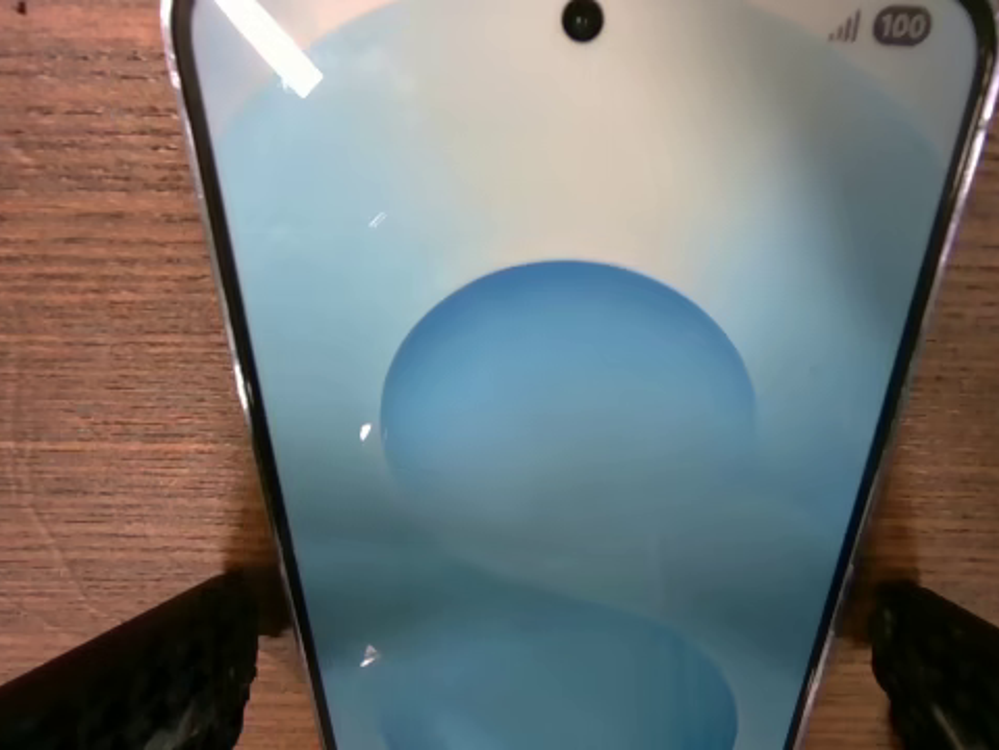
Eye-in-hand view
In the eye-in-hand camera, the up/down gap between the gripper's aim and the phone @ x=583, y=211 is 6 centimetres up.
